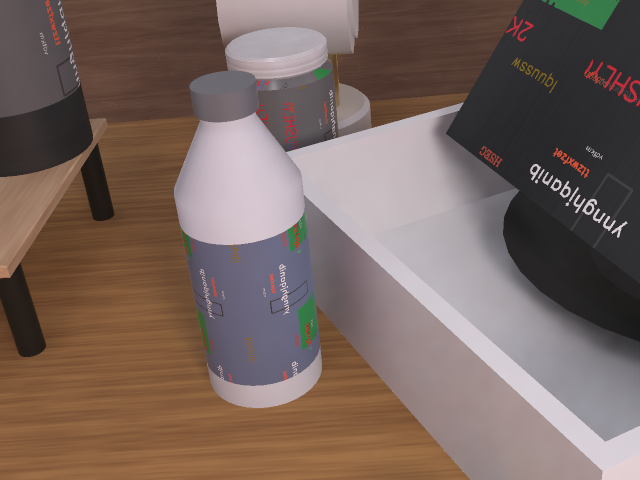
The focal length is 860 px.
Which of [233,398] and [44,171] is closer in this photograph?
[233,398]

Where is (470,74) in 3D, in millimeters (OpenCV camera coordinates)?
(181, -199, 1036)

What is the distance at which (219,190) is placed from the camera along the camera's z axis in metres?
0.39

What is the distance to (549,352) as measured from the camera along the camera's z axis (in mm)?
459

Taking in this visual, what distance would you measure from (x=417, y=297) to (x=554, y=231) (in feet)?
0.62

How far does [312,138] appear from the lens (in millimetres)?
584

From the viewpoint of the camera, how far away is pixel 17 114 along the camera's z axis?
1.750ft

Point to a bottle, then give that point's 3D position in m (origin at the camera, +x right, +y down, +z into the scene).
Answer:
[247,249], at (-0.033, 0.004, 0.397)

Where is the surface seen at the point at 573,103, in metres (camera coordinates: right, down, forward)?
(0.137, -0.074, 0.466)

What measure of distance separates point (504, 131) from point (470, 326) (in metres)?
0.17

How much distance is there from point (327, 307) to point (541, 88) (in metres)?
0.17

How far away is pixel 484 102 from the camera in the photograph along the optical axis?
51.8cm

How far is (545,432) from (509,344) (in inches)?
5.96

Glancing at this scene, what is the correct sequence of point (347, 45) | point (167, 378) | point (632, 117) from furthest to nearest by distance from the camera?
point (347, 45)
point (167, 378)
point (632, 117)

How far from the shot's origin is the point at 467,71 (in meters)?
1.03

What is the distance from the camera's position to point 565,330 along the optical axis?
47.4cm

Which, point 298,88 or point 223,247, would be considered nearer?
point 223,247

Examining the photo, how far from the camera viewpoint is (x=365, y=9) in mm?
995
